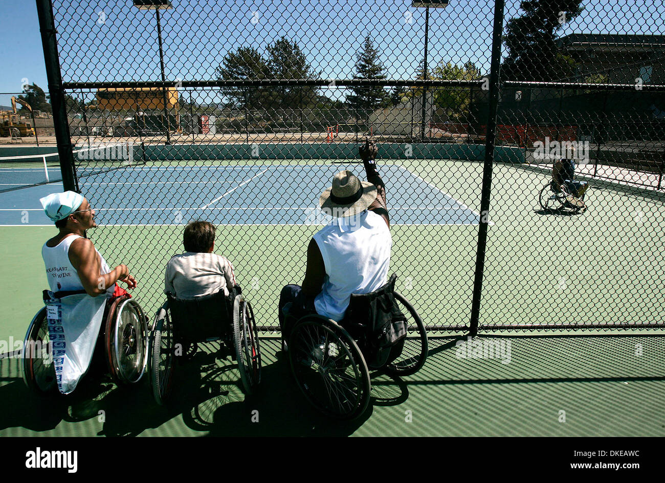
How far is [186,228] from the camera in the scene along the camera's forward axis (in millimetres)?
2719

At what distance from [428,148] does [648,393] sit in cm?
1559

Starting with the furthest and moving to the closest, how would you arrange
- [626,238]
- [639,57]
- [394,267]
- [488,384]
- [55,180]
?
[639,57], [55,180], [626,238], [394,267], [488,384]

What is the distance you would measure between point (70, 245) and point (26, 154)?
77.9 feet

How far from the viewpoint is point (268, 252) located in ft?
20.2

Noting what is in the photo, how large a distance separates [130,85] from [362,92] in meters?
3.75

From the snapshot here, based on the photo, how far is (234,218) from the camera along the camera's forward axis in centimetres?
862

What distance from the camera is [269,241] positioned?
6.76 m

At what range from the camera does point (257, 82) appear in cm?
317

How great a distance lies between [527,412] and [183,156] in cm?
1643

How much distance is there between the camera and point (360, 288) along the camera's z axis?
2.51 m

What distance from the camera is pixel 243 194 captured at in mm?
11766

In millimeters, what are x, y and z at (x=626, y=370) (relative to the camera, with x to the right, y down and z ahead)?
(2272, 999, 3162)

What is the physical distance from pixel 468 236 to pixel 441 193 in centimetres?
461

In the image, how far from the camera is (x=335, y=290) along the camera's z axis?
8.50ft

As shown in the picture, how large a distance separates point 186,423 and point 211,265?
1026 mm

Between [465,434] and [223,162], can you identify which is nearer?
[465,434]

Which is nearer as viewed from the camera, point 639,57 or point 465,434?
point 465,434

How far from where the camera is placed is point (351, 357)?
236 centimetres

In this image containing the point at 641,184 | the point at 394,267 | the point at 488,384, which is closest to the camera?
the point at 488,384

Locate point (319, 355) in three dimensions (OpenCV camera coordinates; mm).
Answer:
(-79, 718, 2568)

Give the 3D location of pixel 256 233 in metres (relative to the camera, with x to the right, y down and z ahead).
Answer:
(-1.35, -0.14, 7.25)

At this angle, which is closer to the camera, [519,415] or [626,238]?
[519,415]
